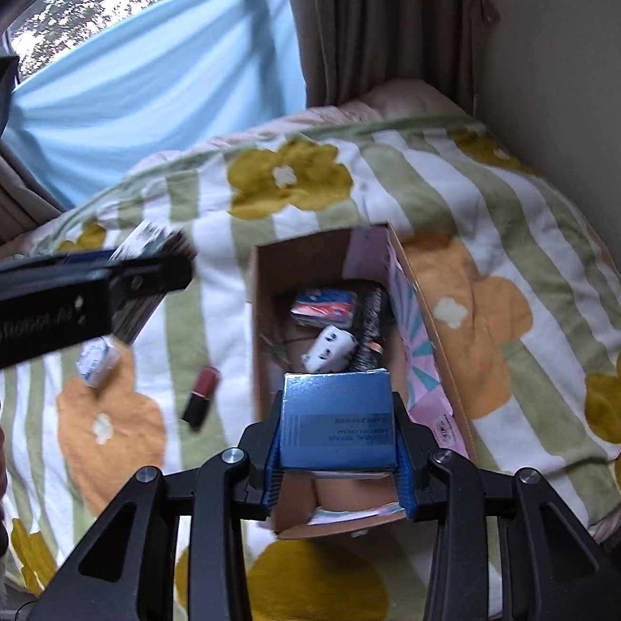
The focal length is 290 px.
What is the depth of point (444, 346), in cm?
34.1
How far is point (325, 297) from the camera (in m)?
0.38
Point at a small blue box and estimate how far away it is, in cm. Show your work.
Pixel: (336, 421)
Endpoints: (280, 425), (394, 419)
Span in pixels = sqrt((394 - 280)^2 + (425 - 419)^2) = 114 px
Real span: about 3.6 cm
Distance from the camera = focal length * real span / span in pixels = 290 * 3.6 / 114 = 9.2 cm
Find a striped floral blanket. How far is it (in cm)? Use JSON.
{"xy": [567, 382], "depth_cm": 28.9}
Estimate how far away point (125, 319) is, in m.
0.10
